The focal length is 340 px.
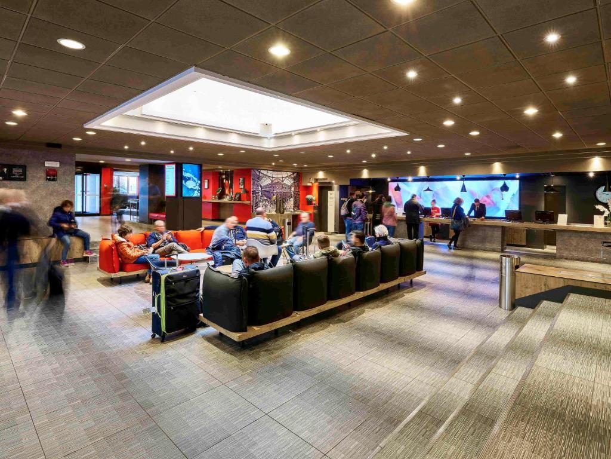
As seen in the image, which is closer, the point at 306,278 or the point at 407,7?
the point at 407,7

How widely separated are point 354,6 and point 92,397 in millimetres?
3856

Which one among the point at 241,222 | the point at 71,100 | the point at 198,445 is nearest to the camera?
the point at 198,445

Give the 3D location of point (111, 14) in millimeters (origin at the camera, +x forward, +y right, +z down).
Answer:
(2760, -1551, -1719)

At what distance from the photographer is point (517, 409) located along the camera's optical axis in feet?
7.23

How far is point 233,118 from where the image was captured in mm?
10164

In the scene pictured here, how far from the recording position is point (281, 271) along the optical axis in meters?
4.07

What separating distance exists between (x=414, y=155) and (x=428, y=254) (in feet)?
11.0

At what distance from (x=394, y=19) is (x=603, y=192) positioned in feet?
39.1

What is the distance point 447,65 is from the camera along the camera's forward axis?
3766 millimetres

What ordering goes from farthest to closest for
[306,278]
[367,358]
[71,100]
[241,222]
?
[241,222], [71,100], [306,278], [367,358]

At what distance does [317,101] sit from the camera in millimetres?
5305

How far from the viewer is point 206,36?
10.2ft

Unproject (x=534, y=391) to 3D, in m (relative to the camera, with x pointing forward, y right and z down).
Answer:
(2.39, 1.59, 1.12)

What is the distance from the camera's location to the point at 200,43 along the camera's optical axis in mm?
3279

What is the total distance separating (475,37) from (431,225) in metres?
11.5

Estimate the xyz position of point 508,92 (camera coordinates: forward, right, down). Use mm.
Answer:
(4676, 2758, -1851)

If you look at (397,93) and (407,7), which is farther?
(397,93)

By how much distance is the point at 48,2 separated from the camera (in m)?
2.57

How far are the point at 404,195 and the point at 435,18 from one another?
13.4m

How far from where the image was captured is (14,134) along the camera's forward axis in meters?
7.97

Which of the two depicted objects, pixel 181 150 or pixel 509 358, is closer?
pixel 509 358

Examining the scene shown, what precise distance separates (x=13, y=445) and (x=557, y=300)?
6.29 m
